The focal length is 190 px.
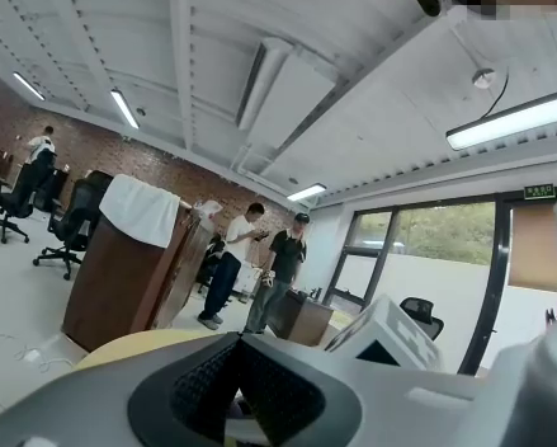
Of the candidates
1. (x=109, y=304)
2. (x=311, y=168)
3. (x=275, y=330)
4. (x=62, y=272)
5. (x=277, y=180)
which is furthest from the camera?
(x=277, y=180)

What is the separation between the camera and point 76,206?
1168mm

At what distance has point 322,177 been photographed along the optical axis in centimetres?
378.6

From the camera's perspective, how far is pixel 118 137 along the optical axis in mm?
3366

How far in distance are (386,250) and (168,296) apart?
10.216ft

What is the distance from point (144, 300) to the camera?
2.180ft

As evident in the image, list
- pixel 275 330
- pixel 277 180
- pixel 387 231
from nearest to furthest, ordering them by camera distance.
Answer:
pixel 275 330, pixel 387 231, pixel 277 180

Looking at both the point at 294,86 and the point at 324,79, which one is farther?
the point at 294,86

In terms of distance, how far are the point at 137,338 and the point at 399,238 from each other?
3446 mm

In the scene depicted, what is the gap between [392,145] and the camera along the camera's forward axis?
2.350m

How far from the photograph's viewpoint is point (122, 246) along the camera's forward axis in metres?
0.650

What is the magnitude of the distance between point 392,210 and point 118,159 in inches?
222.33

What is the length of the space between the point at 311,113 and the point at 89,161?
15.505 ft

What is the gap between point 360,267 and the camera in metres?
3.295

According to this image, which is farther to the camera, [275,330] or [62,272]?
[275,330]

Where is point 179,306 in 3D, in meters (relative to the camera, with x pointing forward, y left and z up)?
(1.377, 0.820, -0.708)

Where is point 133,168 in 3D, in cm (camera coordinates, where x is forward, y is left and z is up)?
(347.3, 316.6, 134.1)

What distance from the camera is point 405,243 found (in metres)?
2.792

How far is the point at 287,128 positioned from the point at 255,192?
7.687 feet

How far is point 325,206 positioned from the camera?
457.8cm

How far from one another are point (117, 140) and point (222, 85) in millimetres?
3184

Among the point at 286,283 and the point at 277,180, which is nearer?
the point at 286,283

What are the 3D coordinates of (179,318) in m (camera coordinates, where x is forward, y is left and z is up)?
(1.698, 1.025, -1.013)
